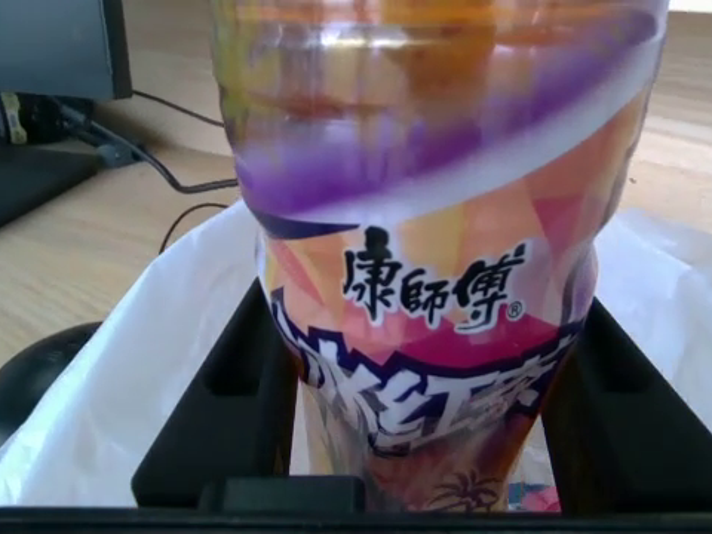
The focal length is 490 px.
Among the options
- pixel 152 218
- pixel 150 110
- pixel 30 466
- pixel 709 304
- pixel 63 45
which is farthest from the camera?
pixel 150 110

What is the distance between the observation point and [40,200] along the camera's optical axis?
0.423m

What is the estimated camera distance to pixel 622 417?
75mm

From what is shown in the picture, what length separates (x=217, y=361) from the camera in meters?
0.089

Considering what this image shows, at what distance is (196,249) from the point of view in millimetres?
146

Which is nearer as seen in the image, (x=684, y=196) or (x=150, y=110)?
(x=684, y=196)

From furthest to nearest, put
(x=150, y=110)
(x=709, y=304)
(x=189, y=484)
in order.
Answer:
(x=150, y=110) → (x=709, y=304) → (x=189, y=484)

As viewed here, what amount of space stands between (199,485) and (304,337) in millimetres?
27

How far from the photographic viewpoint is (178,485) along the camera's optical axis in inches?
2.66

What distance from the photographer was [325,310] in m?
0.073

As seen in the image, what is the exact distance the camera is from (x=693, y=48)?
0.283m

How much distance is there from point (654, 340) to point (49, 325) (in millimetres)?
320

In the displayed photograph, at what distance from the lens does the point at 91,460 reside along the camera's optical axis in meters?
0.128

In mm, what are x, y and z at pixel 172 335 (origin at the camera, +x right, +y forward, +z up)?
(-53, 144, -20)

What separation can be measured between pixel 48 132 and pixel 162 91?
142mm

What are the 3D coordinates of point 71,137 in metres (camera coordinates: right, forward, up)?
(-0.299, 0.525, 0.137)

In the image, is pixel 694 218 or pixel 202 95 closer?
pixel 694 218

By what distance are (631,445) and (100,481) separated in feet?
0.422

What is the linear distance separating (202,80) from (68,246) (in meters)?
0.196

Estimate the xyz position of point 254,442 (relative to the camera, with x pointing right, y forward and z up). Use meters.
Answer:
(-0.015, 0.074, -0.026)

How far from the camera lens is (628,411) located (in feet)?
0.249

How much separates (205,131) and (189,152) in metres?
0.029

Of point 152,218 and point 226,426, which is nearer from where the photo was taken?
point 226,426
